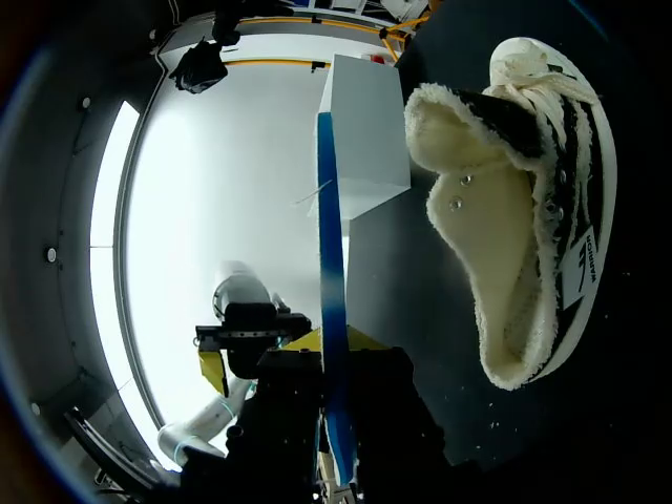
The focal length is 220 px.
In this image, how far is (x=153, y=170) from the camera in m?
1.212

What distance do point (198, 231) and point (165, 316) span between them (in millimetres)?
686

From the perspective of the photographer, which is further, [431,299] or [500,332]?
[431,299]

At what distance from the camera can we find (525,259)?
12.4 centimetres

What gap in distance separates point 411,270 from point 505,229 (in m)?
0.220

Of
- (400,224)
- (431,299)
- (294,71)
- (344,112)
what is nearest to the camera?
(431,299)

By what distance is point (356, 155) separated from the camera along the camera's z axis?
12.74 inches

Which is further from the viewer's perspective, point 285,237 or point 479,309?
point 285,237

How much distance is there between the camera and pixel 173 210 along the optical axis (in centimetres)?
125.3

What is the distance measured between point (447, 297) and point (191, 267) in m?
1.522

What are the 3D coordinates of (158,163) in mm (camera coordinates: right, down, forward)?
(-1401, -673, 1220)

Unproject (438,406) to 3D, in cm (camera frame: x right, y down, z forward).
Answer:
(13.3, 20.7, 21.3)

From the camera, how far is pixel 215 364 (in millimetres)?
145

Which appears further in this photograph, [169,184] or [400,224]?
[169,184]

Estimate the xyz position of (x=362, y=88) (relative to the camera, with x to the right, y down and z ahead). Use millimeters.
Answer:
(48, -295, 329)

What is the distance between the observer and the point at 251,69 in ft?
4.388

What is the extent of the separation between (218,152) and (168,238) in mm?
713

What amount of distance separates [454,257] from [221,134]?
171.6 centimetres

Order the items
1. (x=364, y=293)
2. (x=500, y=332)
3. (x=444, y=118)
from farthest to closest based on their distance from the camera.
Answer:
1. (x=364, y=293)
2. (x=500, y=332)
3. (x=444, y=118)

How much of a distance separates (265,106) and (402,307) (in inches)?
67.83

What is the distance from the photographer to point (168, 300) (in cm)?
121.4

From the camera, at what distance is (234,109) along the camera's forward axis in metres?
1.350

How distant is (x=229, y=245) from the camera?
1338mm
